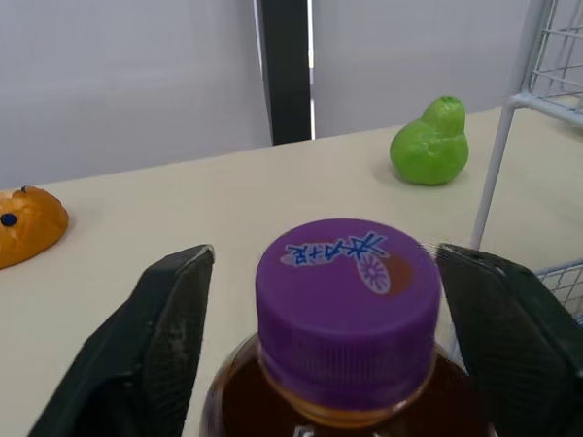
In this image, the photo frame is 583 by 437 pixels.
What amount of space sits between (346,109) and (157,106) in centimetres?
31.6

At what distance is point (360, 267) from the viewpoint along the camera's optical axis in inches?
2.31

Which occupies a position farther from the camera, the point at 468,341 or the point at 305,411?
the point at 468,341

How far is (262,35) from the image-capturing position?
0.572 meters

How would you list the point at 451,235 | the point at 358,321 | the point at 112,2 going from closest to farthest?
the point at 358,321
the point at 451,235
the point at 112,2

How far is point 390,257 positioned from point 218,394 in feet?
0.134

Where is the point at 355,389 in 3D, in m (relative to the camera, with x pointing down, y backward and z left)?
(0.024, -0.054, -0.009)

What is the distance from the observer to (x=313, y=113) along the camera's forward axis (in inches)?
26.17

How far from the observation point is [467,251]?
9.0 centimetres

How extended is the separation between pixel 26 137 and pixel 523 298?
0.661 meters

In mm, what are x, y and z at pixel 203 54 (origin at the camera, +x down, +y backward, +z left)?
(-245, -572, 132)

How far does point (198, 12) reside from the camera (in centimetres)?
54.1

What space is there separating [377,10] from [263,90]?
0.716ft

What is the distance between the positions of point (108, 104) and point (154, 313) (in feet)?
1.937

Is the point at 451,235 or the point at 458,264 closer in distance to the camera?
the point at 458,264

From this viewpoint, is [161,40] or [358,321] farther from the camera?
[161,40]

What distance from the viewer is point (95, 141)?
0.587 metres

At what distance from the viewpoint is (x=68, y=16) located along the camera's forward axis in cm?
49.8

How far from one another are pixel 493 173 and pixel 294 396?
122mm

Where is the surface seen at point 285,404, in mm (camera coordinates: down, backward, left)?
(31, -63, 1)

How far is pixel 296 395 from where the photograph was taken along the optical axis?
58mm

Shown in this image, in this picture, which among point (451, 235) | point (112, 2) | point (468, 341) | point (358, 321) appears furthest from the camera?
point (112, 2)

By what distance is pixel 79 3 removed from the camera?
49.3 cm
